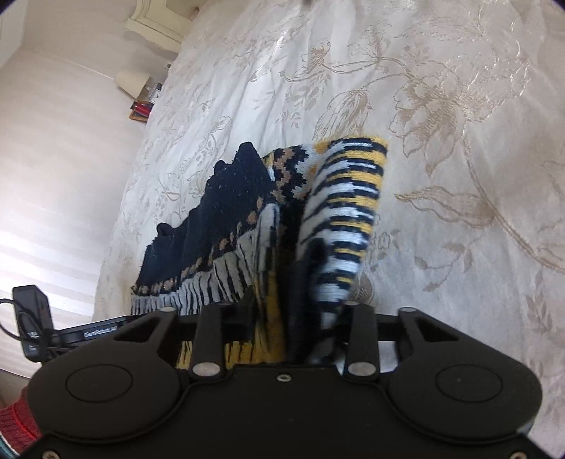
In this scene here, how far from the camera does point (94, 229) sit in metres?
1.286

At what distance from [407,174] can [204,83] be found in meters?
0.542

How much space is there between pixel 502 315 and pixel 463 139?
79mm

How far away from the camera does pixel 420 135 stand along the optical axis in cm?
11.7

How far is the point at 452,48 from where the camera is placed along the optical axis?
0.348 feet

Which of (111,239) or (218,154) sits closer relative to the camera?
(218,154)

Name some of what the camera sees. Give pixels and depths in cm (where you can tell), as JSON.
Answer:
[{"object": "sweater", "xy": [219, 219], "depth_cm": 21.4}, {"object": "cream cabinet", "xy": [159, 25], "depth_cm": 104.0}, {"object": "embroidered bedspread", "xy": [423, 106], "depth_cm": 11.7}, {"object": "red sleeve", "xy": [14, 420]}]

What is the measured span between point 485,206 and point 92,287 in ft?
5.577

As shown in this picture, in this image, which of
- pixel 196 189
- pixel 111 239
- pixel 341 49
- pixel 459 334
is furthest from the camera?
pixel 111 239

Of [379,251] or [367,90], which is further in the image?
[367,90]

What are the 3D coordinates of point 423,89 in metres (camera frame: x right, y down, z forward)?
(0.079, -0.083, 0.119)

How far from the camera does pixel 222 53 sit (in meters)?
0.500

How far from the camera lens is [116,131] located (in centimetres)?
144.0

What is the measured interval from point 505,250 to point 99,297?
0.890m

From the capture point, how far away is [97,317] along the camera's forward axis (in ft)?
2.033

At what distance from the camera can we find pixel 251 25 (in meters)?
0.437

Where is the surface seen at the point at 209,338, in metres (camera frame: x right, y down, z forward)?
(-0.022, 0.031, 0.071)

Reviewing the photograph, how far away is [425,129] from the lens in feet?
0.376
